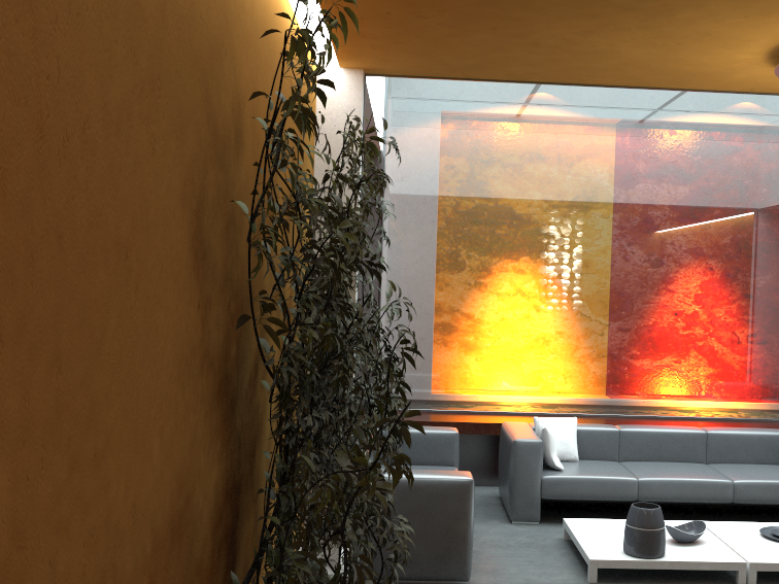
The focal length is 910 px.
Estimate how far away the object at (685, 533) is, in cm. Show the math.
Opposite edges: (668, 532), (705, 527)
Real size ≈ 25.2 cm
Apparent size = √((705 − 668)² + (532 − 527)²) = 37 px
Depth = focal length × real size ÷ apparent size = 910 × 25.2 ÷ 37 = 619.8 cm
